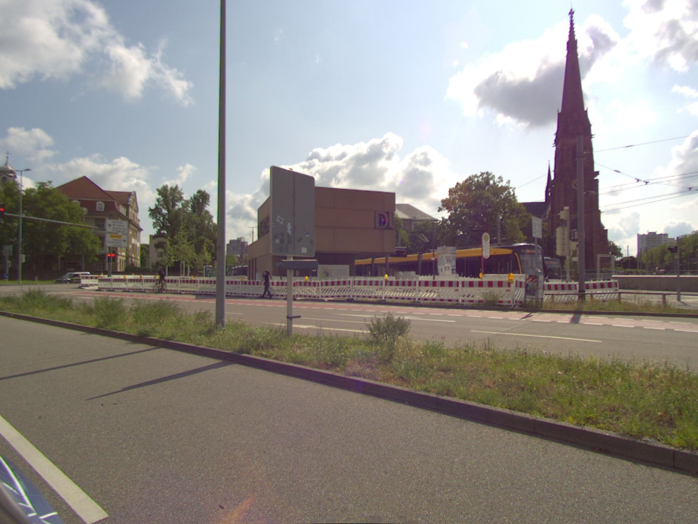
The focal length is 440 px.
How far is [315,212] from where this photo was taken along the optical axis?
8898 mm

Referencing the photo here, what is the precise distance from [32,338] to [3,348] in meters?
1.46

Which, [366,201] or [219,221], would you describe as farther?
[366,201]

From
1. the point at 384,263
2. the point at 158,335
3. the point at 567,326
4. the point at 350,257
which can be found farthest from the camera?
the point at 384,263

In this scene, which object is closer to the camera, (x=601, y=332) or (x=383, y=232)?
(x=601, y=332)

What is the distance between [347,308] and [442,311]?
424 centimetres

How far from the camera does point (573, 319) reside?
13.1m

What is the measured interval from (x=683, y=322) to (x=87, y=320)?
56.9ft

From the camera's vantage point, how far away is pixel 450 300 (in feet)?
59.7

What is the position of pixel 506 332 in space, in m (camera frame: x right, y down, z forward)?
(3.86, 1.69, 10.60)

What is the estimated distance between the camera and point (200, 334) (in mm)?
9477

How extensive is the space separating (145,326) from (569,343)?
889 cm

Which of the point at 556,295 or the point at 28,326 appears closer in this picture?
the point at 28,326

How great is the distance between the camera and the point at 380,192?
1324 inches

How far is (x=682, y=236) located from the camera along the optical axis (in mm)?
23817

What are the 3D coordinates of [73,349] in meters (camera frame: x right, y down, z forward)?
(-5.37, 1.65, 8.62)

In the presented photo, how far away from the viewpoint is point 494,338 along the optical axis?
988 cm

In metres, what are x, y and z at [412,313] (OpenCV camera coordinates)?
(2.29, 1.82, 15.79)

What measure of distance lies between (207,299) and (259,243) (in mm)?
14975

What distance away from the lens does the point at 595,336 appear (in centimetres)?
973

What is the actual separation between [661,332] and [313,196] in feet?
29.0

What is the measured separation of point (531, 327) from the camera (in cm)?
1154

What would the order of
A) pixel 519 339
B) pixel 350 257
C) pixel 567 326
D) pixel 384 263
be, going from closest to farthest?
pixel 519 339 < pixel 567 326 < pixel 350 257 < pixel 384 263
